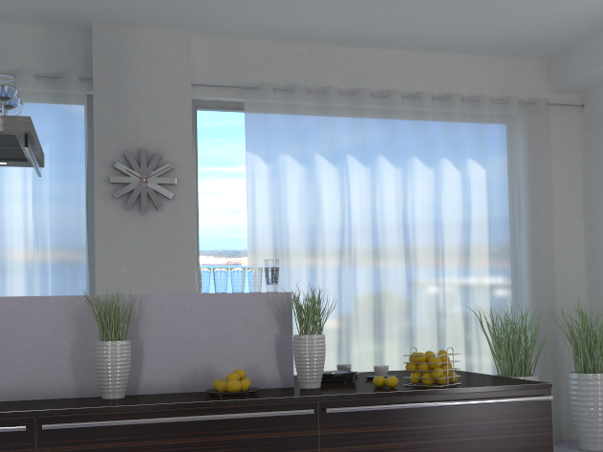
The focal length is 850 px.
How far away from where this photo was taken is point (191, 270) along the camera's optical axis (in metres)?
6.76

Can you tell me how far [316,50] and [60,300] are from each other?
420 cm

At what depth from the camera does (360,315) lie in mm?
7114

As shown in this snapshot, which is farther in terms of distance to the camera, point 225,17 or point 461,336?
point 461,336

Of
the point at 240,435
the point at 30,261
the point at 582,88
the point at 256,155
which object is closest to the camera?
the point at 240,435

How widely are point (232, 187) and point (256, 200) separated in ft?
0.90

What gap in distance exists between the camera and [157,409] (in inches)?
132

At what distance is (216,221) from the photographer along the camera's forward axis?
713 centimetres

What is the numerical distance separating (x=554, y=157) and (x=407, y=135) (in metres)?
1.47

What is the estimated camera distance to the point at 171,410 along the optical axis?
3.35 m

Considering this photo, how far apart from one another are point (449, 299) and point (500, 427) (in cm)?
370

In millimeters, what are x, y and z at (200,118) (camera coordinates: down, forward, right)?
(-893, 7198, -837)

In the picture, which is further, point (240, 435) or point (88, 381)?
point (88, 381)

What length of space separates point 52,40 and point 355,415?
458cm

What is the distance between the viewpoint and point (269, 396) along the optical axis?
353 cm

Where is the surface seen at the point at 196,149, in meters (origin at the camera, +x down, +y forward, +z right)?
(-0.63, 7.15, -0.86)

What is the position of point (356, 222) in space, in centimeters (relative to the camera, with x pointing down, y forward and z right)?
(-3, 720, 47)

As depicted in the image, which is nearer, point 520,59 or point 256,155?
point 256,155

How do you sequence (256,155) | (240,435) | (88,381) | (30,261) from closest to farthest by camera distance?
(240,435)
(88,381)
(30,261)
(256,155)

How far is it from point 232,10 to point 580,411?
4247 millimetres

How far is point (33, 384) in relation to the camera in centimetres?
370

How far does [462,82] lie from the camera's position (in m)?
7.63

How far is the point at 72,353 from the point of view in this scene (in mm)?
3749
